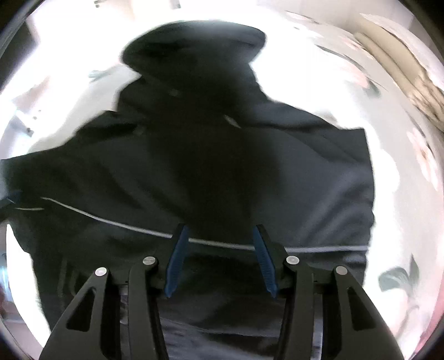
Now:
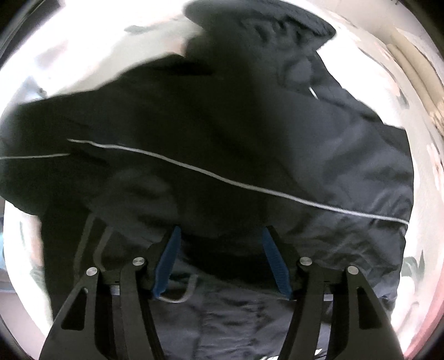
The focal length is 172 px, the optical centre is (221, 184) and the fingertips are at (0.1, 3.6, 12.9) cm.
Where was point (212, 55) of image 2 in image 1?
[139, 105]
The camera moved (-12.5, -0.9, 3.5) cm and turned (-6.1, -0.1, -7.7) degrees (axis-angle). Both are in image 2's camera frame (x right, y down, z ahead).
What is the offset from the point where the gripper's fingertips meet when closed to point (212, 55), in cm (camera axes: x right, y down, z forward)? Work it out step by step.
Same point in image 1: (139, 105)
Lens distortion: too large to triangulate
Depth ~ 18.5 cm
Right of the camera ~ -1.2 cm
Down from the camera ~ -17.5 cm
From the fingertips = (right, down, depth) - fingertips = (-1.2, -17.5, 18.5) - (0.1, 3.6, 12.9) = (-1.3, -21.1, 5.6) cm
Between the fingers? no
